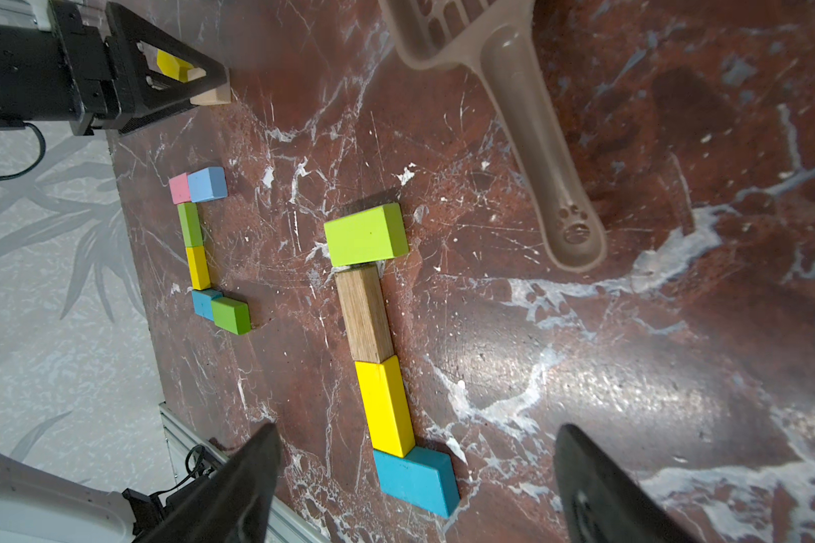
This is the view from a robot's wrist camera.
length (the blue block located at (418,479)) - 6.1 cm
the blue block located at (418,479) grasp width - 3.6 cm
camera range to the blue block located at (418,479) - 21.8 cm
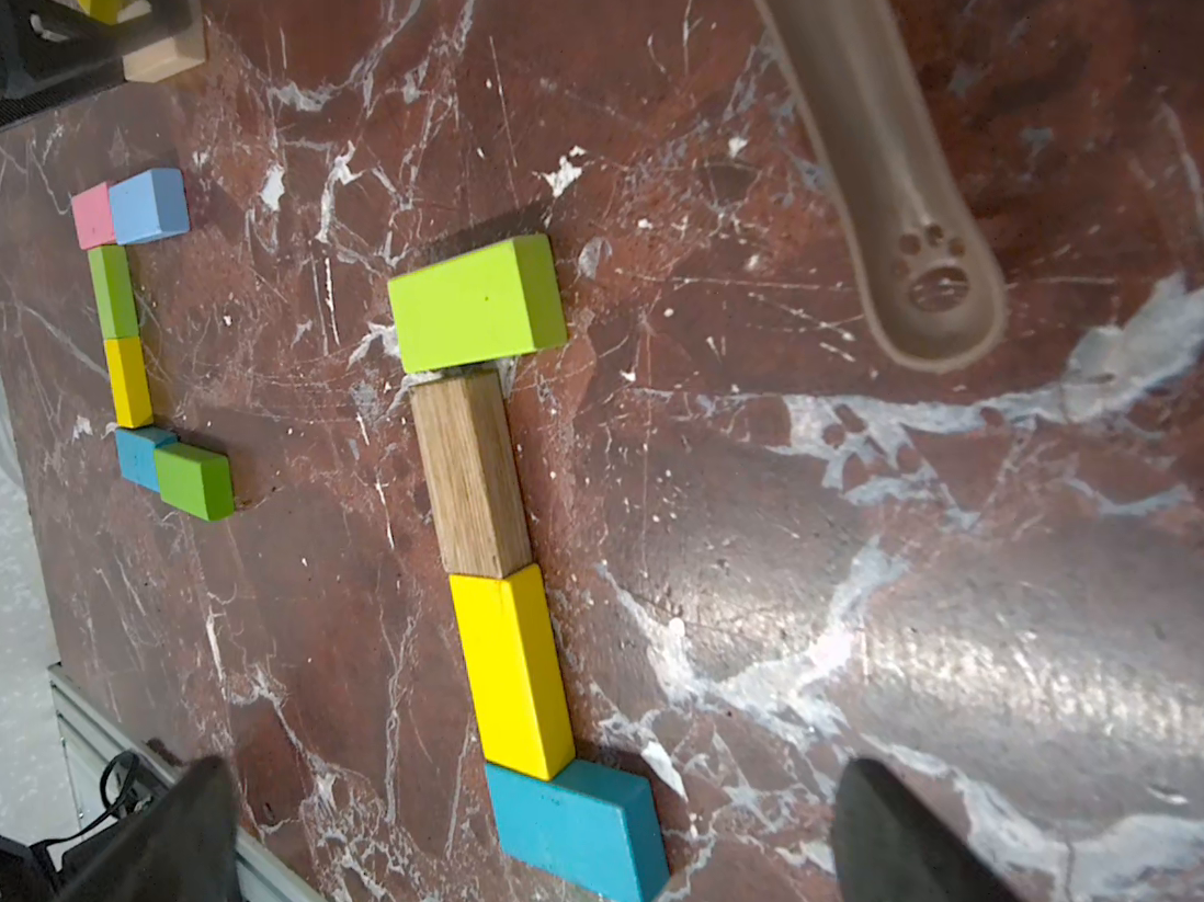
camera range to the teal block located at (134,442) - 43.1 cm
